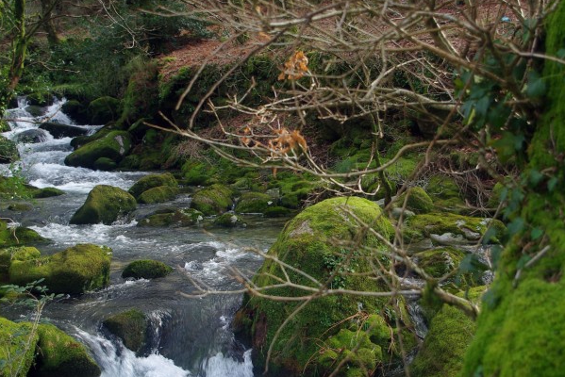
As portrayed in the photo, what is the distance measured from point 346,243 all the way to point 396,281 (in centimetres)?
27

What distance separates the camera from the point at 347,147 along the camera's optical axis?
54.4ft

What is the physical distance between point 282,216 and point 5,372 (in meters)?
8.33

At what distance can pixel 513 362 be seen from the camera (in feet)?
6.36

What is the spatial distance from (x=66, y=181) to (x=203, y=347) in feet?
35.2

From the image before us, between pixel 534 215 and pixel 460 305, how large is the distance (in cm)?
69

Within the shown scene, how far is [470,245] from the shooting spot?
10.4ft

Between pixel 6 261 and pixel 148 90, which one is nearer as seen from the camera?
pixel 6 261

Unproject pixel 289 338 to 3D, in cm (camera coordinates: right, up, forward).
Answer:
(8, -172, 764)

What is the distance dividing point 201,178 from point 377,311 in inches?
422

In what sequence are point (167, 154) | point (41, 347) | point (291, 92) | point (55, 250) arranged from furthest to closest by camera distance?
point (167, 154) > point (55, 250) > point (41, 347) > point (291, 92)

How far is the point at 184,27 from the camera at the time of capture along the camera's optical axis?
21.3 meters

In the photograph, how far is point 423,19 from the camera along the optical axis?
2.76m

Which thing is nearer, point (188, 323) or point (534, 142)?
point (534, 142)

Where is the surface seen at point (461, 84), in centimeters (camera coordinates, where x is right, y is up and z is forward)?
(67, 39, 253)

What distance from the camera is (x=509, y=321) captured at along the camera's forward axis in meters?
2.05

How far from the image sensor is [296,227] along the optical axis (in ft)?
27.7

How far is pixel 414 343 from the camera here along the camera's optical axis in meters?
7.67

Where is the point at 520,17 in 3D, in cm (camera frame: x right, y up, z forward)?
(94, 68, 267)

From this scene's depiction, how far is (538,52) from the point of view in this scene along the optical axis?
2.51m

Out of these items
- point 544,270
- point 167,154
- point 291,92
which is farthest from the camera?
point 167,154

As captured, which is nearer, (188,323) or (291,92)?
(291,92)

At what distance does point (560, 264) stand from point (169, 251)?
33.9 feet
